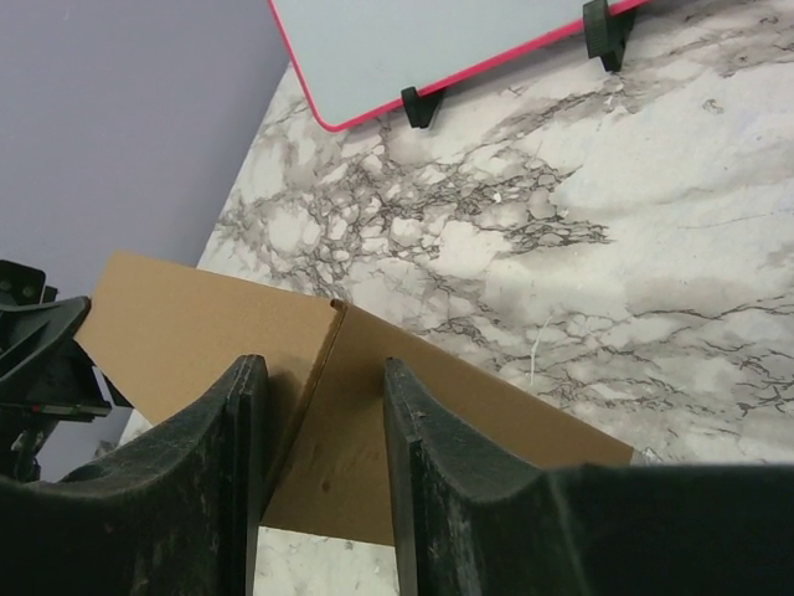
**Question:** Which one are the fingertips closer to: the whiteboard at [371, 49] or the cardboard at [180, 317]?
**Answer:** the cardboard

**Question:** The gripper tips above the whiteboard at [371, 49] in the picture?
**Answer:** no

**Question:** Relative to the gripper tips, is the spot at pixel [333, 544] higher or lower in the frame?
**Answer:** lower

